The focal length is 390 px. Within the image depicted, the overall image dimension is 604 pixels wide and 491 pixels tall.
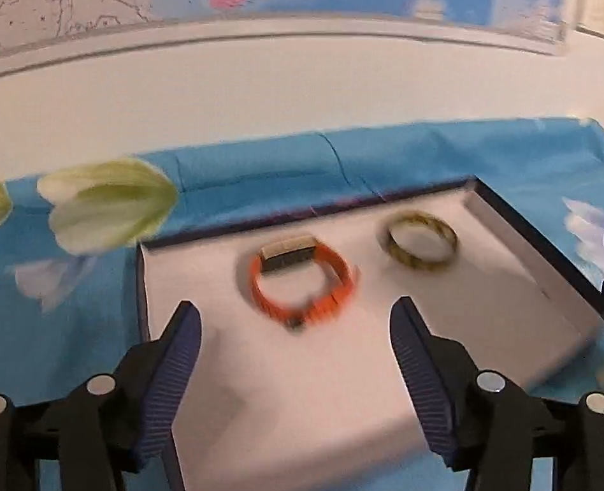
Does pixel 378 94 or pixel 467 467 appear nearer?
pixel 467 467

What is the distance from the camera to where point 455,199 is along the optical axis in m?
0.344

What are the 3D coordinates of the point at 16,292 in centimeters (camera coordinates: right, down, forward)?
(-21.4, 4.1, 23.7)

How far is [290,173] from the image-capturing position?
346 millimetres

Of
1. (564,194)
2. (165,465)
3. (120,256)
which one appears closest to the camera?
(165,465)

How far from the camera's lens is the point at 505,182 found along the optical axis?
1.296ft

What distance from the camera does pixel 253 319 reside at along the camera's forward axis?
24.5 cm

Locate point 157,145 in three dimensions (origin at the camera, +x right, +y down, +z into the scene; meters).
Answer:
(-0.125, -0.084, 0.313)

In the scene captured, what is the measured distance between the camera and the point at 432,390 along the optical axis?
0.276 feet

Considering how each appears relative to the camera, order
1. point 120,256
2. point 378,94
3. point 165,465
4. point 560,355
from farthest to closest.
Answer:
point 378,94
point 120,256
point 560,355
point 165,465

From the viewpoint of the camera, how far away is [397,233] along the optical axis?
12.42 inches

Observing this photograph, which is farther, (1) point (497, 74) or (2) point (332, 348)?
(1) point (497, 74)

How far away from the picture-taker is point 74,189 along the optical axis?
0.288m

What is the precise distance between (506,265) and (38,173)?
1.346ft

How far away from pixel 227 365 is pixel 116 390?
150mm

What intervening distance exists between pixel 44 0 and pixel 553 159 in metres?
0.604

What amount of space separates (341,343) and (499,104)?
0.362 meters

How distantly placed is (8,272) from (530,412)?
336 millimetres

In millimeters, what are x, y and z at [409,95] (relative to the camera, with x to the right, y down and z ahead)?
(110, -150, 367)

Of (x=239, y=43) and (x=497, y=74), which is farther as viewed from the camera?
(x=497, y=74)

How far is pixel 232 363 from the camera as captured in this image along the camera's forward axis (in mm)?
221

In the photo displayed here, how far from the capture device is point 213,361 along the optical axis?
22.0cm

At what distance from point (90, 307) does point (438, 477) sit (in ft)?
0.775
